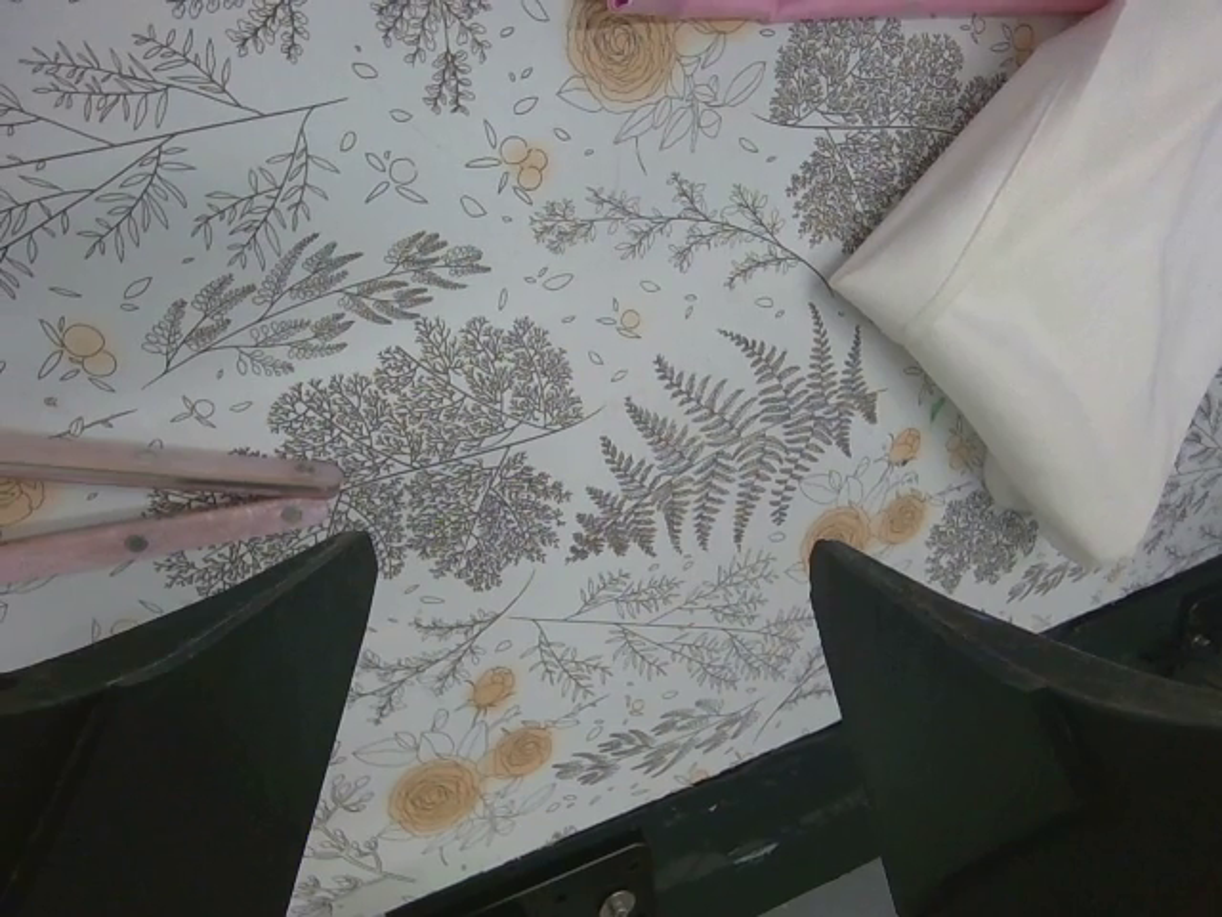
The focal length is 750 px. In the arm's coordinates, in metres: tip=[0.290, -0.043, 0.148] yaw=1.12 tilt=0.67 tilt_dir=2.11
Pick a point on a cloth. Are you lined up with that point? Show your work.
Cloth: pixel (1045, 272)
Going straight down, the gripper lands at: (446, 403)
Gap right in the picture ≈ 0.249 m
Gap up in the picture ≈ 0.041 m
Picture right, in the arm's axes = (cos(yaw), sin(yaw)) = (cos(1.12), sin(1.12)) = (0.436, 0.900)
Picture up, in the arm's axes = (-sin(yaw), cos(yaw)) = (-0.900, 0.436)
Move = gap right * picture right + gap up * picture up = 0.249 * (0.436, 0.900) + 0.041 * (-0.900, 0.436) = (0.072, 0.242) m
Goal = tip + move = (0.290, -0.043) + (0.072, 0.242) = (0.362, 0.199) m
Distance to move = sqrt(0.072^2 + 0.242^2) = 0.252 m
Lined up (within 0.02 m)? 0.252 >= 0.02, so no
